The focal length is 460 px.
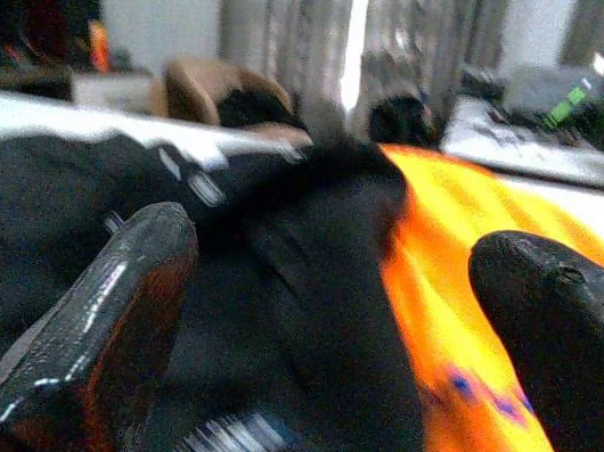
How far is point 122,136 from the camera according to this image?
0.598 metres

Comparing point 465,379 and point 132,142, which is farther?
point 132,142

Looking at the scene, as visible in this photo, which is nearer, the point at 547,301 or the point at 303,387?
the point at 547,301

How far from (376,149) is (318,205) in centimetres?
4.3

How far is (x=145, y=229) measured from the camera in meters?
0.080

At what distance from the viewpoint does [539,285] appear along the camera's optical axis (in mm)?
76

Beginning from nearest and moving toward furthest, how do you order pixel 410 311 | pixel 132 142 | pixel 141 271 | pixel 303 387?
pixel 141 271 → pixel 303 387 → pixel 410 311 → pixel 132 142

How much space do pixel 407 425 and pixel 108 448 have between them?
0.086m

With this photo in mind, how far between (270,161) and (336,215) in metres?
0.041

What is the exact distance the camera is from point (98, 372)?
0.062m

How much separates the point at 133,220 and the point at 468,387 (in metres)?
0.122

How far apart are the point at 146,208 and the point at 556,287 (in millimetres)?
75

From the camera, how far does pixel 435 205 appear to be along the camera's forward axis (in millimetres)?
248

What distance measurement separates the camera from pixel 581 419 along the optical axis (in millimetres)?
73

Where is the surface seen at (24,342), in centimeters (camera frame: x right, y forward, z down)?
(-3.7, 6.3, 1.6)

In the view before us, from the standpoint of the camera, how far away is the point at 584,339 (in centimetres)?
7.1

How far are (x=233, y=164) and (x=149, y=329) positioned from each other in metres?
0.146

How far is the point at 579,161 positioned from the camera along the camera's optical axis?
2.988ft

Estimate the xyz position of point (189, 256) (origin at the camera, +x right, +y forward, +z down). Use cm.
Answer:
(-2.1, 8.8, 0.6)

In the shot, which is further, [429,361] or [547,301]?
[429,361]

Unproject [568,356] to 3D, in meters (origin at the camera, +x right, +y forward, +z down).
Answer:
(0.042, 0.074, 0.021)

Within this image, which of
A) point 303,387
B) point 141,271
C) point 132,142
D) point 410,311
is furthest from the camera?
point 132,142

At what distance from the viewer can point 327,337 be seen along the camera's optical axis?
15.1cm
